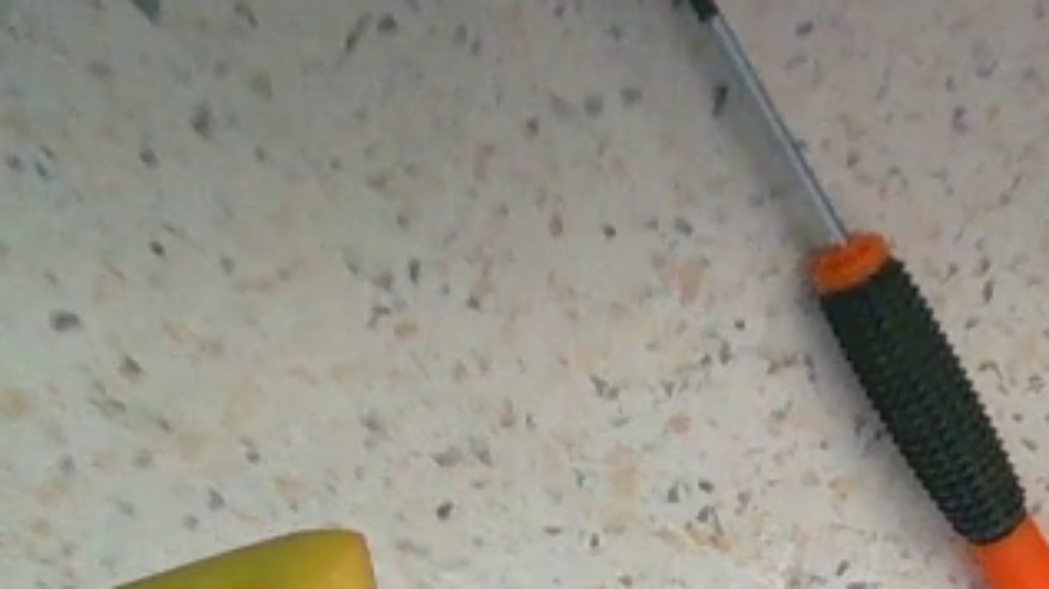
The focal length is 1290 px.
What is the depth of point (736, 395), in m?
0.176
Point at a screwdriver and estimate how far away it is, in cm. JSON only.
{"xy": [888, 335], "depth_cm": 17.0}
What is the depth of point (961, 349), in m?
0.185
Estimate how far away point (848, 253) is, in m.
0.171
